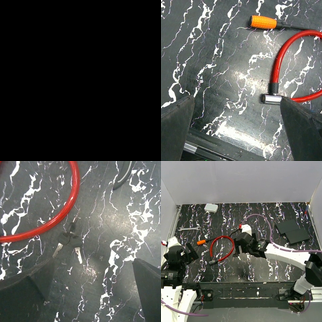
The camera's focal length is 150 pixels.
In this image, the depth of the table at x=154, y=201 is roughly 248 mm.
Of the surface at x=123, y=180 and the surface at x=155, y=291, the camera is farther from the surface at x=123, y=180.
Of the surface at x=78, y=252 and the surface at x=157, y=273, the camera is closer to the surface at x=157, y=273.
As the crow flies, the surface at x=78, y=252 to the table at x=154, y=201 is 167 mm.
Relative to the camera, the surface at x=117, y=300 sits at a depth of 267 mm.
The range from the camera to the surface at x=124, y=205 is 257 mm.
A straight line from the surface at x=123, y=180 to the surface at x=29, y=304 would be 237 mm long.
